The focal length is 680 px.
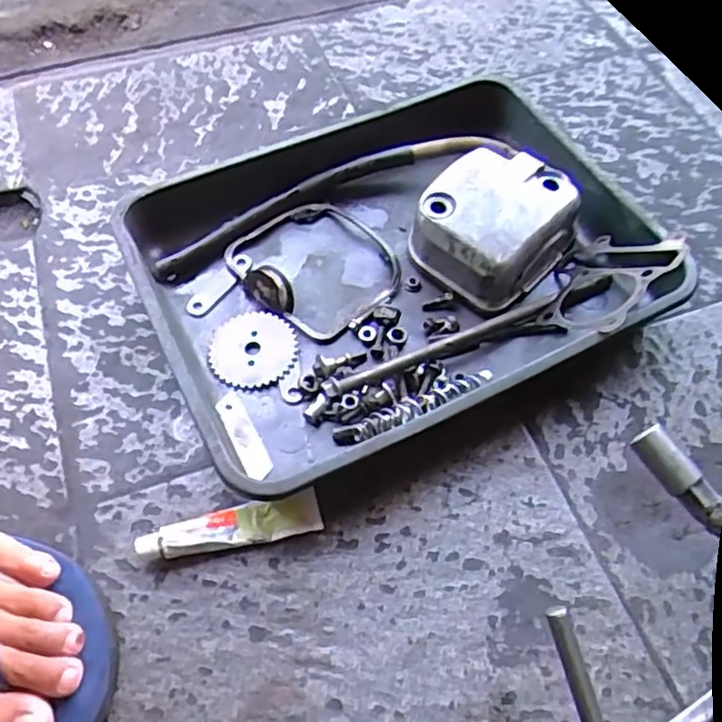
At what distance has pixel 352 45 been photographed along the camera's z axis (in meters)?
0.717

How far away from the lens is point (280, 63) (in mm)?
695

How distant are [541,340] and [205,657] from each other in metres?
0.309

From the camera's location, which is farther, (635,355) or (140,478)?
(635,355)

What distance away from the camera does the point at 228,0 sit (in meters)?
0.837

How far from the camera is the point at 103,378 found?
487 mm

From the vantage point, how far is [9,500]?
0.445 m

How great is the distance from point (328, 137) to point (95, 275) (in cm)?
21.7

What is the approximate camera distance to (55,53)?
77.5 cm

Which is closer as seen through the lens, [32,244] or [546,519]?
[546,519]

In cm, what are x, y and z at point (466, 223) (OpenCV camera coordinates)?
(7.6, -9.9, 49.1)

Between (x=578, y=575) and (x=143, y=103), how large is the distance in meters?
0.572

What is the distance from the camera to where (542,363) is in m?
0.441

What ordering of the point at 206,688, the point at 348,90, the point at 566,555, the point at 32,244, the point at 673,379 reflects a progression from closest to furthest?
1. the point at 206,688
2. the point at 566,555
3. the point at 673,379
4. the point at 32,244
5. the point at 348,90

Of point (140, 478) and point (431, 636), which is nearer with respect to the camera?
point (431, 636)

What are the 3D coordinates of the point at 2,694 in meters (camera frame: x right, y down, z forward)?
(-0.185, 0.172, 0.351)

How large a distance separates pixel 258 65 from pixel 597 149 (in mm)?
346

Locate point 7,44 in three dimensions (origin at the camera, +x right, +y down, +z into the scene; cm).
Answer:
(-40.5, -36.3, 78.2)

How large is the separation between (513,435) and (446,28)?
0.477 meters

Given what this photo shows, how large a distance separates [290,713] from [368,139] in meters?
0.426

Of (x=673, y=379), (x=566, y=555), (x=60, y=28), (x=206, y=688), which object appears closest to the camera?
(x=206, y=688)

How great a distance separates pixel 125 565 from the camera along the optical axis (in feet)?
1.378

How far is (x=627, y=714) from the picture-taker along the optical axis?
373 mm
